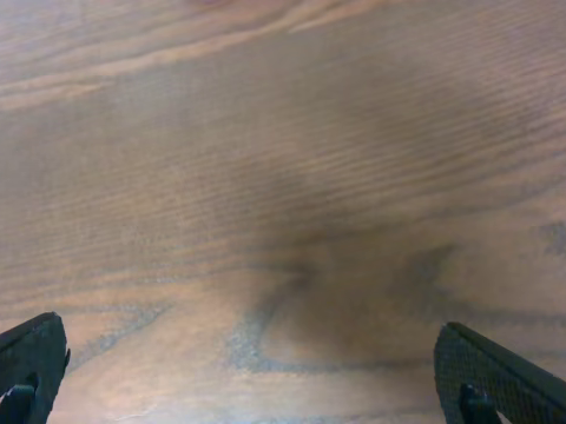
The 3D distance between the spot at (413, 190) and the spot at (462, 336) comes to 14.4 cm.
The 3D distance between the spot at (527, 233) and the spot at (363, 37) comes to 16.1 cm.
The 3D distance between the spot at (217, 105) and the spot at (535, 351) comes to 22.6 cm.
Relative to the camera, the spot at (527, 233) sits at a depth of 20.8 cm.
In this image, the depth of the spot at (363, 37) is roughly 26.8 cm.
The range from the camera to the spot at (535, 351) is 18.8 cm.
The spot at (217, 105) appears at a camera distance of 26.2 cm.
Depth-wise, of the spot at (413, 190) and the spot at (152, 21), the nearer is the spot at (413, 190).
